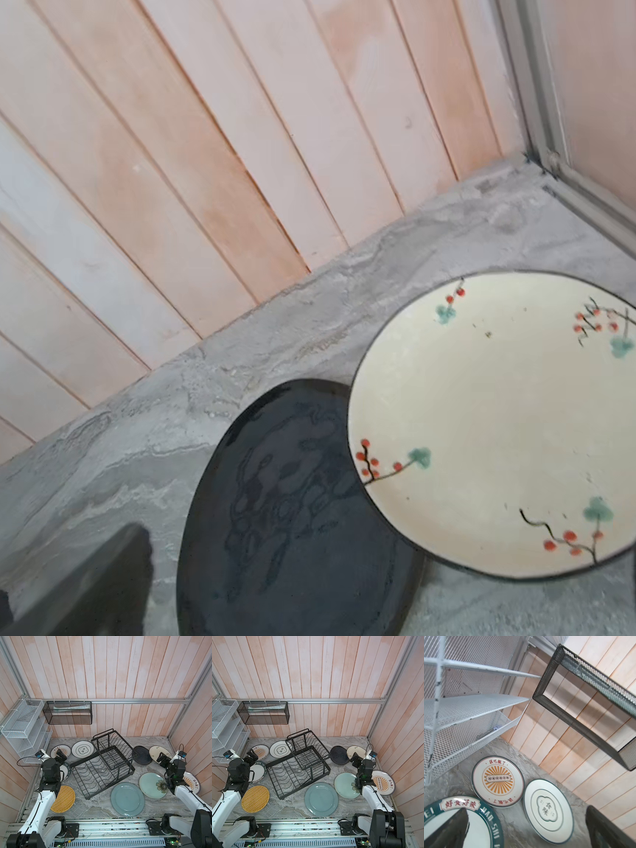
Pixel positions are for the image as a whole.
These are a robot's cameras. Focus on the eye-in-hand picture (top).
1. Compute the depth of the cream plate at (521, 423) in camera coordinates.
29.8 centimeters.
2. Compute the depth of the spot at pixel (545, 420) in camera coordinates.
29.1 centimeters.
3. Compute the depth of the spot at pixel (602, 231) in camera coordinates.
36.5 centimeters.
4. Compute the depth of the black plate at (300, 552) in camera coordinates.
32.5 centimeters.
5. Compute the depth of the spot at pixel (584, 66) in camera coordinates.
37.5 centimeters.
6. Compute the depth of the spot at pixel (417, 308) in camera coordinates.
36.5 centimeters.
